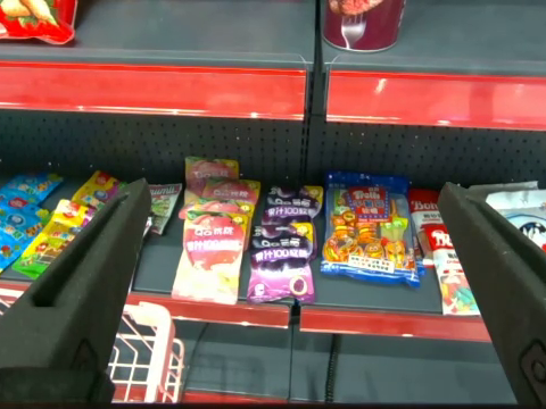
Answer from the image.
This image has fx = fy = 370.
Out of the point at <296, 284> and the point at <324, 100>, the one further from the camera is the point at <296, 284>.
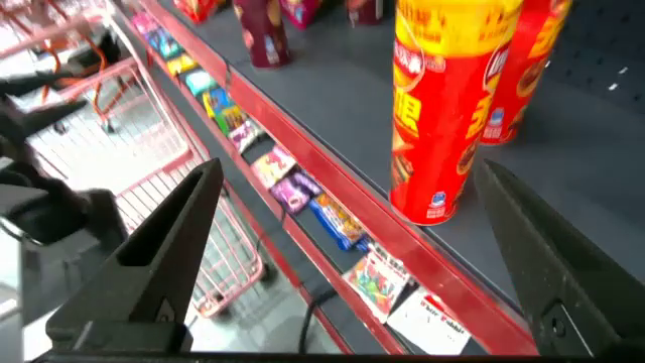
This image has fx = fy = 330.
Out of the point at <65, 50> and the point at <543, 75>, the one further from the camera is the point at <65, 50>.
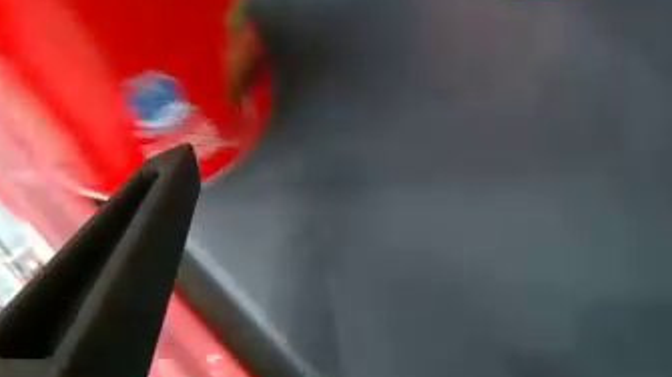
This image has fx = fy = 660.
Out of the point at <3, 91> and the point at <520, 271>, the one further from the camera is the point at <520, 271>.
